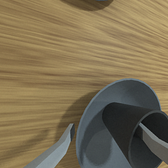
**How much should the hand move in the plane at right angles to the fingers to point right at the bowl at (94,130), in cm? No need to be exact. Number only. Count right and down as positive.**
[-1, 5]

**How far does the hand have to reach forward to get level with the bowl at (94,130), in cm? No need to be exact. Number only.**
7

